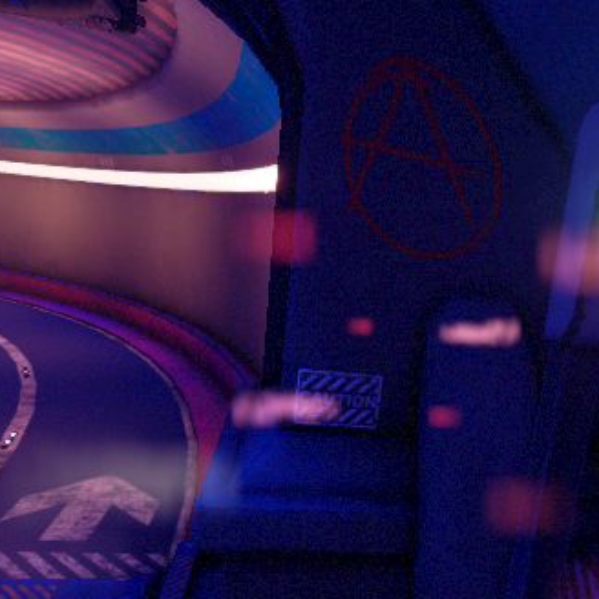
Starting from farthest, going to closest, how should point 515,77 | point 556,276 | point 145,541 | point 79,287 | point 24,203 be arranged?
1. point 24,203
2. point 79,287
3. point 145,541
4. point 515,77
5. point 556,276

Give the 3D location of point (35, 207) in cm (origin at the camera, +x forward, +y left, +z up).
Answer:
(4221, 1652, 558)

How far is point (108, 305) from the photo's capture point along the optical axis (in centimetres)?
3675

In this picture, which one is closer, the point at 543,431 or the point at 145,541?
the point at 543,431

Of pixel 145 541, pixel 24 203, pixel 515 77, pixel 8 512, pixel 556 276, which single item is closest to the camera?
pixel 556 276

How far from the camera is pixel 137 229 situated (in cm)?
3512

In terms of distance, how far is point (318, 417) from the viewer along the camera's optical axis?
20.2ft

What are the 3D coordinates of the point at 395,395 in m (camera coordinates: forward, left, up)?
(6.14, -1.06, -1.05)

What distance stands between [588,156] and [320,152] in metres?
3.72

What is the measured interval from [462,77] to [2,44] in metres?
24.6

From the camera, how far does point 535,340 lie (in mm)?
6057

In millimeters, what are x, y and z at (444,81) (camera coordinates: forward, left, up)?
(5761, -1445, 2079)

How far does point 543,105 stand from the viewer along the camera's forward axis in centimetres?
566

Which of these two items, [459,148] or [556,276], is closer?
[556,276]

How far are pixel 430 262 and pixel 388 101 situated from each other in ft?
5.20

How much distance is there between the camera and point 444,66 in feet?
18.9

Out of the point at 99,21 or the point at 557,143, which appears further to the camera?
the point at 99,21

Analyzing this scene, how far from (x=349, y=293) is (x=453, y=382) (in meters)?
1.40

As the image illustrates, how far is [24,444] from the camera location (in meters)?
17.3

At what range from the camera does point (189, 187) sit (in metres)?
31.1

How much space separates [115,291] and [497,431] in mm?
34392

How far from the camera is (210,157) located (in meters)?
26.0

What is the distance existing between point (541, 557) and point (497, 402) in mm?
2960
